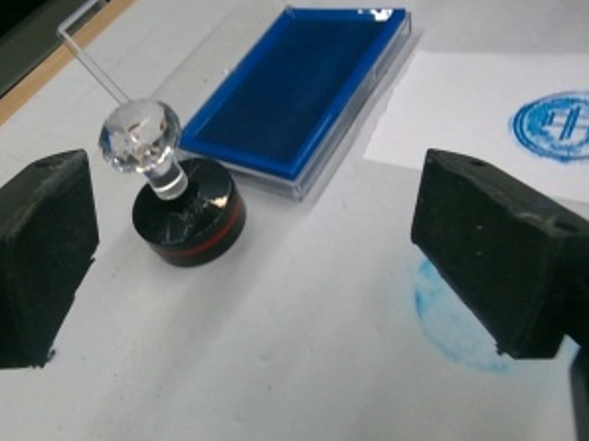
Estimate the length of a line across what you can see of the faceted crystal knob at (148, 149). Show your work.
Physical span ≈ 2.7 cm
Edges: (105, 156), (174, 146)
Span in pixels = √((174 − 105)² + (156 − 146)²) = 70 px
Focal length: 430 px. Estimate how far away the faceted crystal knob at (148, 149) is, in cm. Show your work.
Distance from the camera = focal length × physical span / span in pixels = 430 × 2.7 / 70 = 16.6 cm
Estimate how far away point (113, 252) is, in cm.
23.5
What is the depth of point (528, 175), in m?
0.176
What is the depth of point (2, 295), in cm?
7.0
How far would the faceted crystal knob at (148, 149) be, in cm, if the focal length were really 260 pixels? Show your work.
Distance from the camera = focal length × physical span / span in pixels = 260 × 2.7 / 70 = 10.0 cm
